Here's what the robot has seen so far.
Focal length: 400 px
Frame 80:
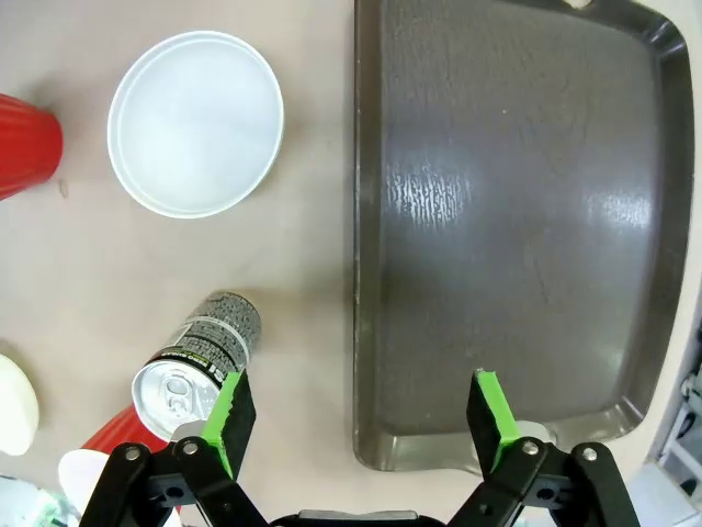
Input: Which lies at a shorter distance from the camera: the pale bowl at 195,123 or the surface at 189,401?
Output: The surface at 189,401
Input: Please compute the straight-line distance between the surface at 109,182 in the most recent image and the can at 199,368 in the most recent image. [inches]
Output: 7.1 in
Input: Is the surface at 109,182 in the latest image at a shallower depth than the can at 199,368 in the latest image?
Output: No
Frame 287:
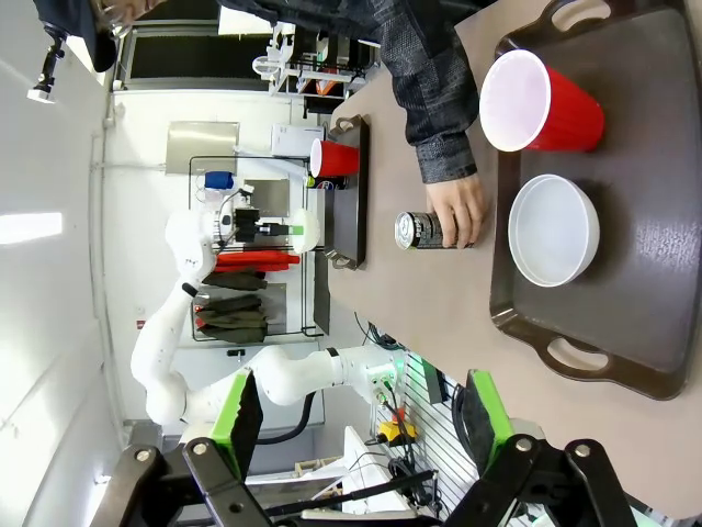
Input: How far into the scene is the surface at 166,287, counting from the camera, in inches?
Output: 162.6 in
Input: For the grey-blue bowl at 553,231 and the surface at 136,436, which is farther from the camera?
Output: The surface at 136,436
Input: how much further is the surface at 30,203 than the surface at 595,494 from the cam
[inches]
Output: 84.0 in
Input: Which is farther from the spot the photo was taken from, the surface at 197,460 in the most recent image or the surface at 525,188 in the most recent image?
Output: The surface at 525,188 in the most recent image
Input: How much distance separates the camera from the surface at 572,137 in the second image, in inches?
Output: 12.6 in
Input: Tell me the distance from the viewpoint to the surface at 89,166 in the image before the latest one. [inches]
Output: 10.0 in
